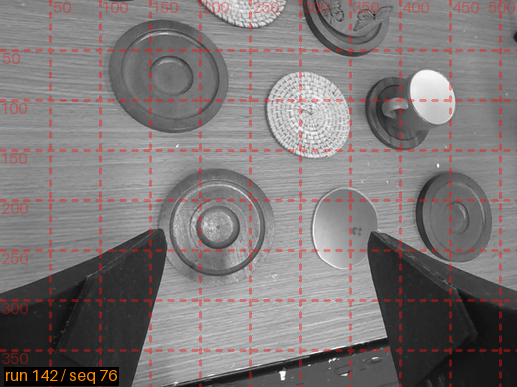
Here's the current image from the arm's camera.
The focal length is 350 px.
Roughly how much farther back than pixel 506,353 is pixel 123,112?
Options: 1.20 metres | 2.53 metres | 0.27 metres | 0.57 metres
0.27 metres
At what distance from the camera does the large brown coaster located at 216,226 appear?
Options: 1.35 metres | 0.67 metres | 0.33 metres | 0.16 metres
0.33 metres
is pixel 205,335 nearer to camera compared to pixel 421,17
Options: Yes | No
Yes
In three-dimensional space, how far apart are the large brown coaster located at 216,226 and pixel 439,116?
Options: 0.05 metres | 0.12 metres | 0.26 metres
0.26 metres
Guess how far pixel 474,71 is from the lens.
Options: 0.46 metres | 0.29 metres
0.46 metres
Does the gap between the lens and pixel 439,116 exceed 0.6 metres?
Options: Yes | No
No
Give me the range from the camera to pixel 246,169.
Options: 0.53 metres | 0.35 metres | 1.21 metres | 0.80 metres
0.35 metres
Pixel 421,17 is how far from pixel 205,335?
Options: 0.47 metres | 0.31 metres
0.47 metres
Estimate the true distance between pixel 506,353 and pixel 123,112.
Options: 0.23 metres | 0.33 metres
0.33 metres
